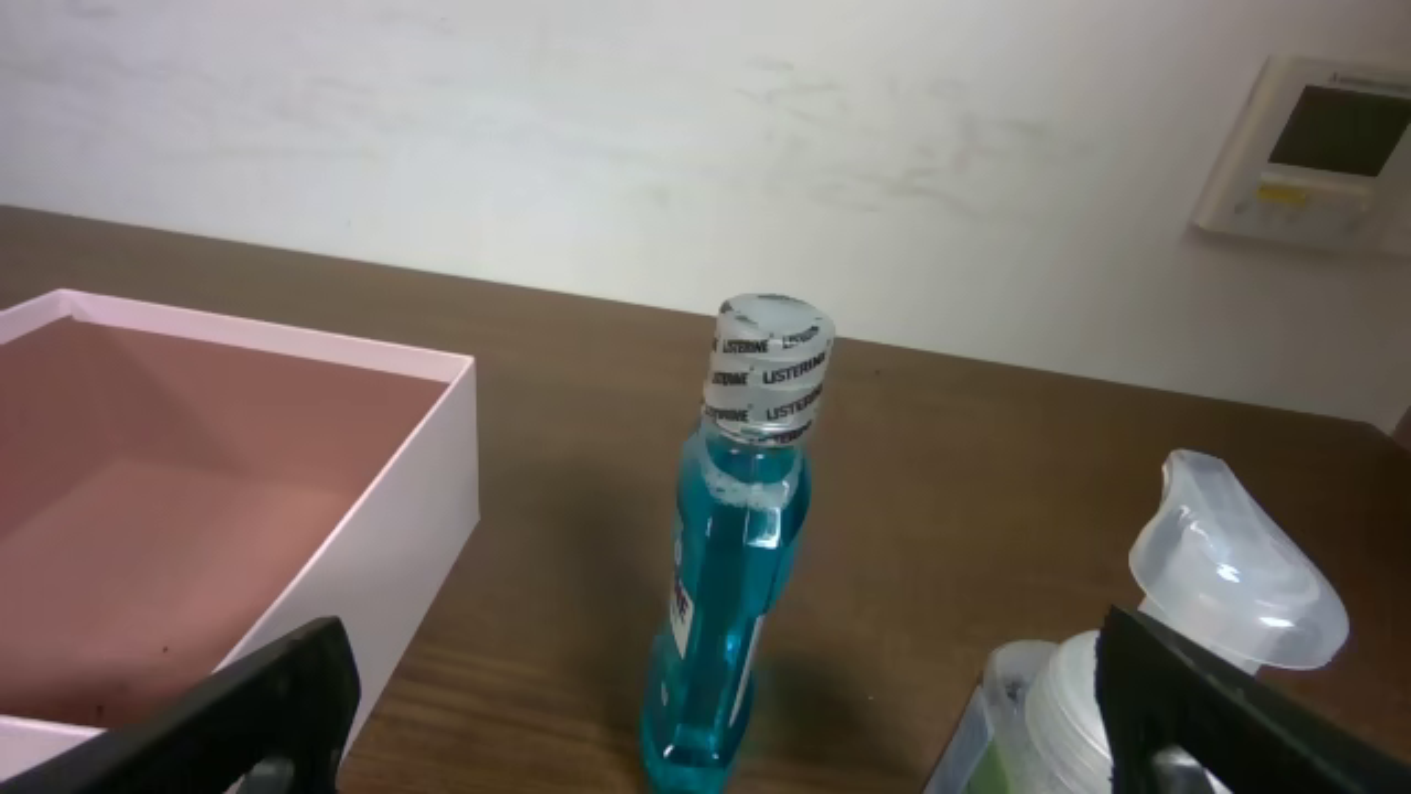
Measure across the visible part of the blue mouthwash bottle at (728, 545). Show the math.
Physical span ≈ 3.3 cm
Opposite edges: (672, 537), (792, 555)
Span in pixels = √((792 - 672)² + (555 - 537)²) = 121 px
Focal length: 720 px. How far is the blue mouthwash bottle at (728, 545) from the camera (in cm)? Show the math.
Distance from the camera = focal length × physical span / span in pixels = 720 × 3.3 / 121 = 19.6 cm
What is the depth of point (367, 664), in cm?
9.2
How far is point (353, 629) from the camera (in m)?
0.233
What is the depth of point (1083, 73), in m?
0.511
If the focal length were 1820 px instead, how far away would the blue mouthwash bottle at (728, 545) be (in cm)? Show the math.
Distance from the camera = focal length × physical span / span in pixels = 1820 × 3.3 / 121 = 49.6 cm
